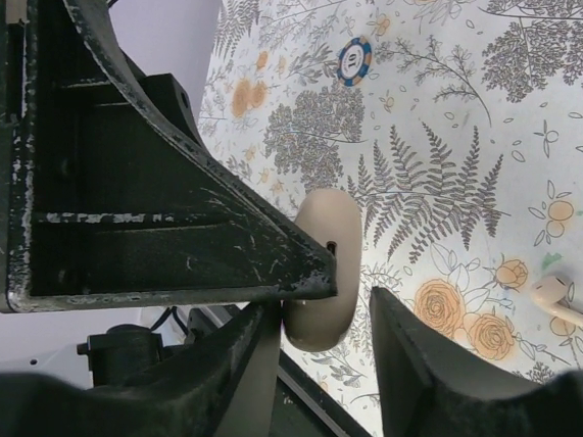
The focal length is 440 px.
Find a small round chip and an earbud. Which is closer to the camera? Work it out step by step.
Small round chip: pixel (354, 55), depth ≈ 37.1 cm
Earbud: pixel (547, 294), depth ≈ 22.7 cm
Compare the depths: 22.7 < 37.1
Answer: earbud
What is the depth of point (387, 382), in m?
0.104
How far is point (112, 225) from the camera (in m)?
0.121
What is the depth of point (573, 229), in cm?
23.0
